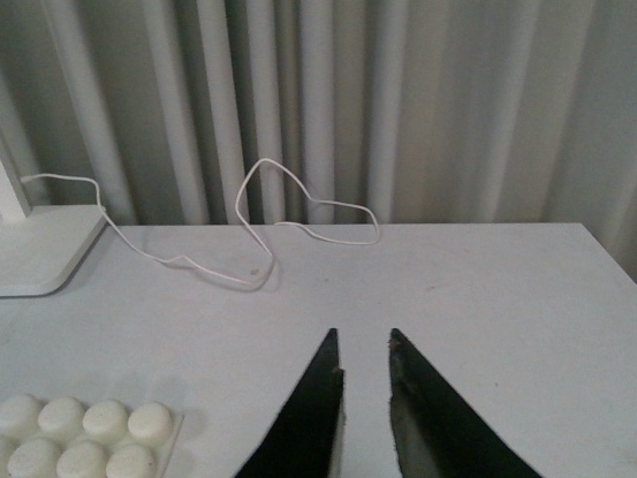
Q1. Check: the curtain at [431, 70] nearer than 200 mm to camera? Answer yes or no.
A1. No

Q2. What's the as-the-crow-flies distance from the curtain at [431, 70] to the spot at pixel [412, 271]?
A2. About 221 mm apart.

Q3. Which one is closer to the lens, the spot at pixel [274, 210] or the spot at pixel [565, 311], in this image?
A3. Going with the spot at pixel [565, 311].

Q4. Need to know the nearer one: the spot at pixel [433, 240] or the spot at pixel [222, 445].
A4. Should be the spot at pixel [222, 445].

